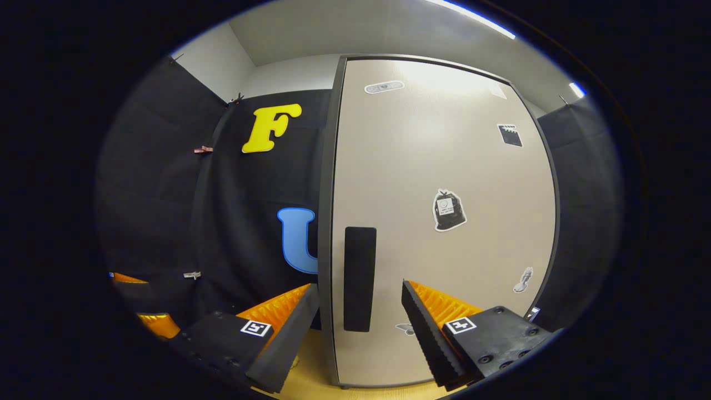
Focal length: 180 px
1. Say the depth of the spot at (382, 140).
approx. 20.9 cm
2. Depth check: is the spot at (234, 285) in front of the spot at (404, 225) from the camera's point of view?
no
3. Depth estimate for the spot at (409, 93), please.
approx. 21.0 cm
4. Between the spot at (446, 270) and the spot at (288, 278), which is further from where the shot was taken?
the spot at (288, 278)
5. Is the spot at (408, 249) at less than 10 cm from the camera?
no
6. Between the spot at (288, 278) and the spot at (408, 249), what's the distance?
approx. 59.2 cm
